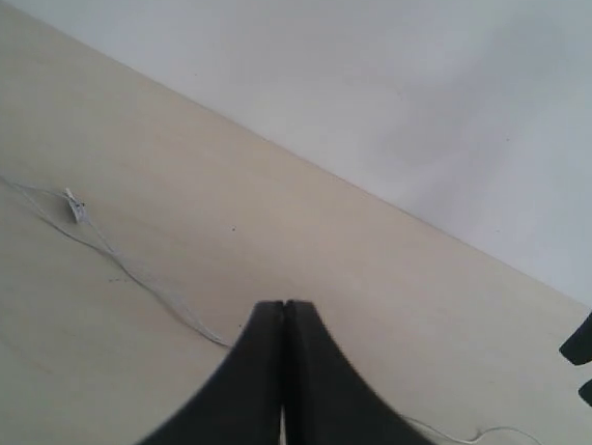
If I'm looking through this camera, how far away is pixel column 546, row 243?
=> The camera is 31.4 inches from pixel column 546, row 243.
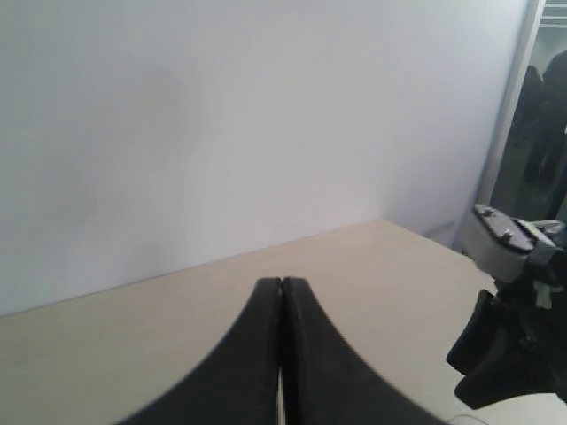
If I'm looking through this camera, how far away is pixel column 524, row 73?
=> The camera is 54.4 inches from pixel column 524, row 73.
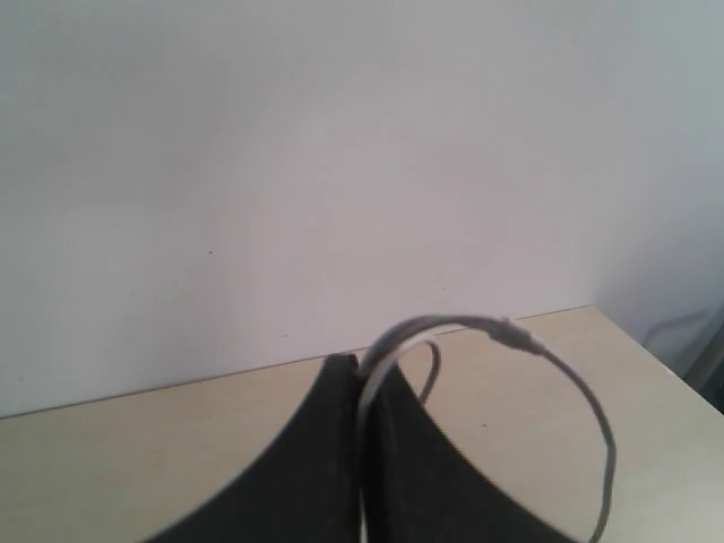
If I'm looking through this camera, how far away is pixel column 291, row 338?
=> The camera is 24.6 inches from pixel column 291, row 338.
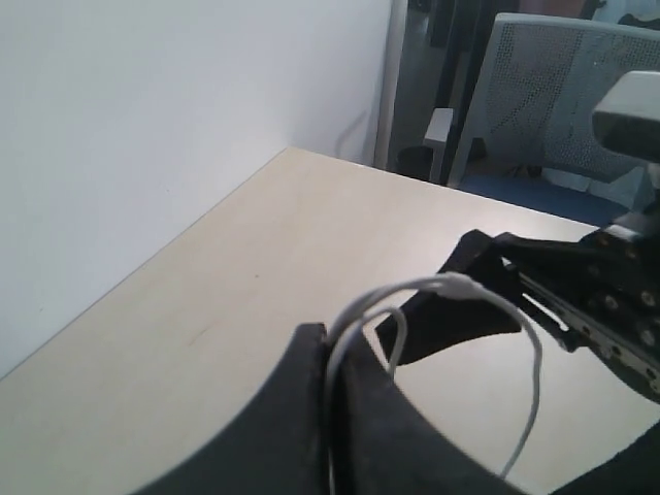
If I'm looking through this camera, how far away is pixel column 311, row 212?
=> The camera is 31.4 inches from pixel column 311, row 212.
